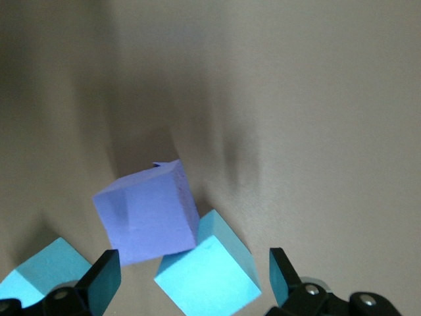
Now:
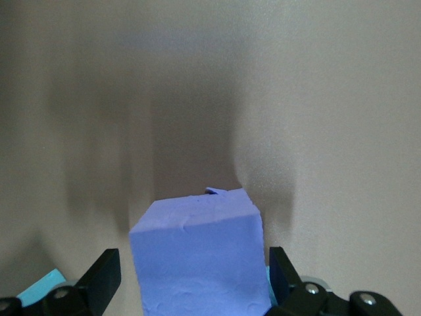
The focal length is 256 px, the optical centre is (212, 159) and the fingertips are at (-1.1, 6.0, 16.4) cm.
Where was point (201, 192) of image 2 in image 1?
[150, 167]
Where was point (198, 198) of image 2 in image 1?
[146, 171]
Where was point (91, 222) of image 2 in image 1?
[78, 200]
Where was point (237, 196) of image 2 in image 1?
[170, 164]
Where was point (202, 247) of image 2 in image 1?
[139, 198]
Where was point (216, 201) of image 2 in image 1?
[156, 170]
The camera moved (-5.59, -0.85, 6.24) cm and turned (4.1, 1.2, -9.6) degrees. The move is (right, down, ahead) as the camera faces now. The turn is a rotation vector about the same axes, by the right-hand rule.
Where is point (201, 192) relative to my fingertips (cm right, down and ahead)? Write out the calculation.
Same point in image 1: (150, 167)
Lens distortion: small
Corrected for the turn = (150, 167) rotated by (-4.1, -1.2, 9.6) degrees = (142, 174)
Shift in x = 142 - 201 = -59 px
Pixels from centre = 142 - 212 = -70 px
Depth = (focal length * move right - pixels from centre * move ahead) / shift = (256 * (-5.59) - (-70) * 6.24) / (-59) = (-1431.04 - (-436.8)) / (-59) = -994.24 / (-59) = 16.9 cm
Right of the camera = (x - centre x) * depth / focal length = (201 - 212) * 16.9 / 256 = -0.7 cm
Down from the camera = (y - centre y) * depth / focal length = (192 - 159) * 16.9 / 256 = 2.2 cm
Offset = (right, down, depth) - fingertips = (-0.7, 2.2, 16.9) - (-1.1, 6.0, 16.4) = (0.4, -3.8, 0.5) cm
Would closing now pinch that exact spot? no
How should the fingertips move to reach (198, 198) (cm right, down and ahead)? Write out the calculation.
Same point in image 1: (146, 171)
Lens distortion: small
Corrected for the turn = (146, 171) rotated by (-4.1, -1.2, 9.6) degrees = (137, 178)
Shift in x = 137 - 198 = -61 px
Pixels from centre = 137 - 212 = -75 px
Depth = (focal length * move right - pixels from centre * move ahead) / shift = (256 * (-5.59) - (-75) * 6.24) / (-61) = (-1431.04 - (-468)) / (-61) = -963.04 / (-61) = 15.8 cm
Right of the camera = (x - centre x) * depth / focal length = (198 - 212) * 15.8 / 256 = -0.9 cm
Down from the camera = (y - centre y) * depth / focal length = (198 - 159) * 15.8 / 256 = 2.4 cm
Offset = (right, down, depth) - fingertips = (-0.9, 2.4, 15.8) - (-1.1, 6.0, 16.4) = (0.2, -3.6, -0.6) cm
Would closing now pinch that exact spot? no
